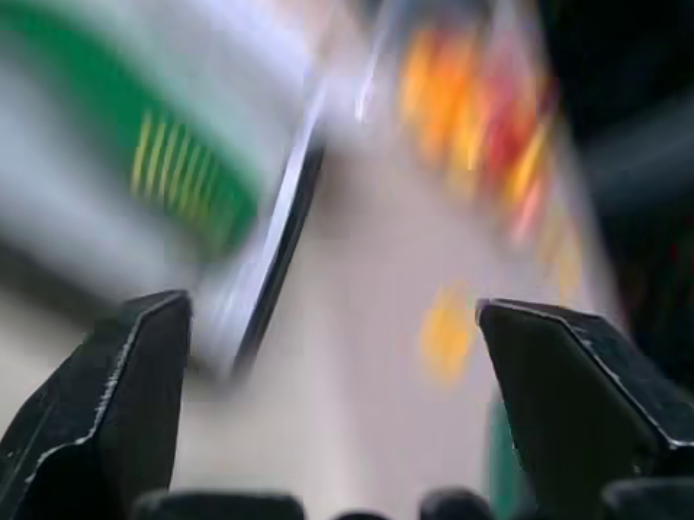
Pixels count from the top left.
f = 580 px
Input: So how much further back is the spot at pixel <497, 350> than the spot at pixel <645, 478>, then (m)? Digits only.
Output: 0.040
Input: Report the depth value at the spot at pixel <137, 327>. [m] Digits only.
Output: 0.073
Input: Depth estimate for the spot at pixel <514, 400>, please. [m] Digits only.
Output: 0.096
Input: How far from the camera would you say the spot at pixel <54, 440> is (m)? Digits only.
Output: 0.055
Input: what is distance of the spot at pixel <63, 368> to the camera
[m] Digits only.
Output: 0.065
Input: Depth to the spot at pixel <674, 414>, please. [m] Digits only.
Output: 0.064
